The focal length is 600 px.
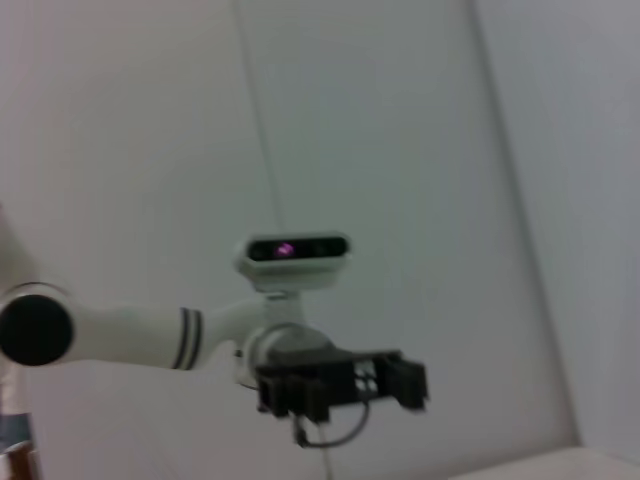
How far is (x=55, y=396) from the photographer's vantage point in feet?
2.508

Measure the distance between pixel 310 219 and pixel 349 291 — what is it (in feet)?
0.382

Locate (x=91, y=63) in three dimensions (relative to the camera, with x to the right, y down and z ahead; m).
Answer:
(-0.311, -0.235, 0.808)

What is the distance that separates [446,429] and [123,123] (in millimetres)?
608

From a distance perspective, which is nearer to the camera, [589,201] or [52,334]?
[52,334]

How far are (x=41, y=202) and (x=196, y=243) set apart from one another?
0.203 metres

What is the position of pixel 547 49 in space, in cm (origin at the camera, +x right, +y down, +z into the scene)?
(28.5, -24.8, 78.8)

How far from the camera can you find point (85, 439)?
2.521ft

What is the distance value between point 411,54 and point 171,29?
13.38 inches

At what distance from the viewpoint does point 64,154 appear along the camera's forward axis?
0.801 metres

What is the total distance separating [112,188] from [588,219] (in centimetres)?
61.7

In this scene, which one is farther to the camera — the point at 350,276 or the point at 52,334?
the point at 350,276

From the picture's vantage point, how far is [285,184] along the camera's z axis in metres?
0.853

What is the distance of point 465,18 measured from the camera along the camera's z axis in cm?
90.3

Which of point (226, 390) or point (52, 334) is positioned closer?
point (52, 334)

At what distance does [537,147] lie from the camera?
2.749 feet

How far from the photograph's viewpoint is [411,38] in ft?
2.915

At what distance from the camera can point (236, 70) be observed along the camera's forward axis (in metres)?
0.841

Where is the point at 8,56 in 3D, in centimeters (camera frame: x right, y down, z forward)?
(-41.1, -23.9, 79.0)

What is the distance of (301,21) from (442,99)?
232mm

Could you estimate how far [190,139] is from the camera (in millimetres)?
830
